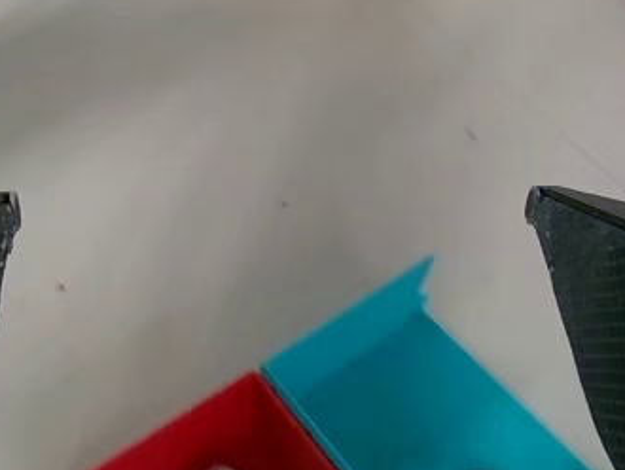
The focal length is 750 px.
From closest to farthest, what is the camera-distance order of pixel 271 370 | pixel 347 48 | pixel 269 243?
pixel 271 370, pixel 269 243, pixel 347 48

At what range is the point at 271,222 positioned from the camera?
29.0cm

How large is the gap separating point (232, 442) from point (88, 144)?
0.148 meters

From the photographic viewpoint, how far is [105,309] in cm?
25.9

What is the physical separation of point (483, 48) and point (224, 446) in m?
0.247

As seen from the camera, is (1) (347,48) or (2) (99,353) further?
(1) (347,48)

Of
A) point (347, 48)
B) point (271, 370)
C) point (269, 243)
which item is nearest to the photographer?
point (271, 370)

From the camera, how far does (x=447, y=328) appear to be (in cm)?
26.5

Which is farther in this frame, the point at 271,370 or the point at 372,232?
the point at 372,232

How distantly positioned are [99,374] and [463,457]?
116mm

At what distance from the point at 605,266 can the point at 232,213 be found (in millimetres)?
214

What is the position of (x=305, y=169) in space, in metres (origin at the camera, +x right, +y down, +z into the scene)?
(-0.003, -0.027, 0.309)

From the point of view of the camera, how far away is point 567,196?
0.099 meters

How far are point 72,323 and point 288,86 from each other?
15.1 centimetres

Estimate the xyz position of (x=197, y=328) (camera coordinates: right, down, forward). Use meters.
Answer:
(-0.040, 0.032, 0.258)

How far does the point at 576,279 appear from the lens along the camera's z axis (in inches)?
3.80

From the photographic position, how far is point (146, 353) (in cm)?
25.0

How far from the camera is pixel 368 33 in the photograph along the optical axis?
376 millimetres

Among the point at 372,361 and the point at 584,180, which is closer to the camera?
the point at 372,361

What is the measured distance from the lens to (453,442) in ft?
0.781

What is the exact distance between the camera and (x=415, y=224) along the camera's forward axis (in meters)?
0.297

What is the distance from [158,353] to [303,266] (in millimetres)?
63

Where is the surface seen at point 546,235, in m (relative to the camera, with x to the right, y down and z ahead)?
(0.031, 0.000, 0.104)
